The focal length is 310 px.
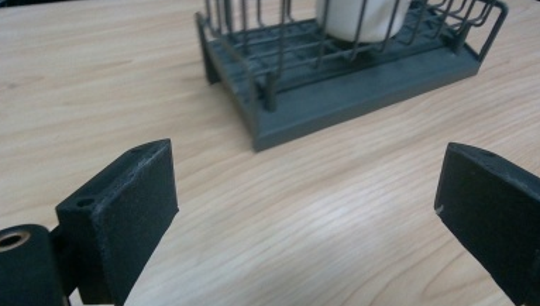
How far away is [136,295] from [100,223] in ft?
0.314

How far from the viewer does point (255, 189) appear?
182mm

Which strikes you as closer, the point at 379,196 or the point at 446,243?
the point at 446,243

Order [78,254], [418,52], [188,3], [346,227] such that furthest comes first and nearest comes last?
[188,3], [418,52], [346,227], [78,254]

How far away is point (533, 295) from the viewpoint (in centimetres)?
6.5

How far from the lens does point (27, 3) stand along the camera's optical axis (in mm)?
1581

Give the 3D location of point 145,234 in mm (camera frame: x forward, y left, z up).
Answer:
(79, 32, -21)

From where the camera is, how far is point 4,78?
26.7cm

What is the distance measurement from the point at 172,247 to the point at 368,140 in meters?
0.143

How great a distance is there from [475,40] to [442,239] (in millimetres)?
278

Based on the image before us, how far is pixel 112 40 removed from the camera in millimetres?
323

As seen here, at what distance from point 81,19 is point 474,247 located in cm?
43.7

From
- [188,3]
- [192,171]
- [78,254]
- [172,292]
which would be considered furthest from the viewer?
[188,3]

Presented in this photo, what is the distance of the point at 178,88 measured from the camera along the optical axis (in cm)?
25.8

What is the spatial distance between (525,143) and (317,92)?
151mm

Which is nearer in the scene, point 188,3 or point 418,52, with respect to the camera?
point 418,52

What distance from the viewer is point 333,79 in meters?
0.235

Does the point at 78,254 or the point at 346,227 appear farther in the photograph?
the point at 346,227

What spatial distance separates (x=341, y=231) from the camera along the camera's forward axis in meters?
0.162

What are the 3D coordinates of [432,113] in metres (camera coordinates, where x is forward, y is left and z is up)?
(0.235, -0.127, 0.031)

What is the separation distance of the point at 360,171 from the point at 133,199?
14.9cm

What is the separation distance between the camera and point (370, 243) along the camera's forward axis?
158 mm

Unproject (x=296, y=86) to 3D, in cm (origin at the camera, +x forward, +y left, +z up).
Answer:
(22.4, -2.0, 4.9)
